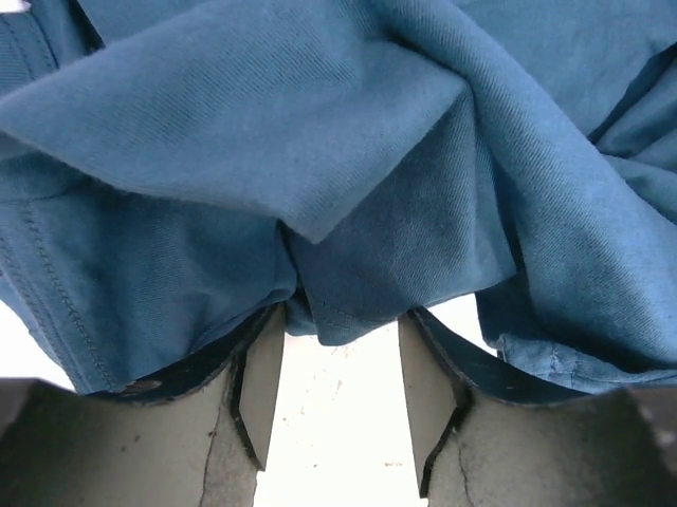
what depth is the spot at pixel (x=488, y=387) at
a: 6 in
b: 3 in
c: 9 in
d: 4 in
b
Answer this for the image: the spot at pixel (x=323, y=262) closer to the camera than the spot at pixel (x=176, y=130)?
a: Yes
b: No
b
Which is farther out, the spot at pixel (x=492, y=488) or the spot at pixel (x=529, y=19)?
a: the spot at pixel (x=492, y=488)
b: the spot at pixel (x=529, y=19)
b
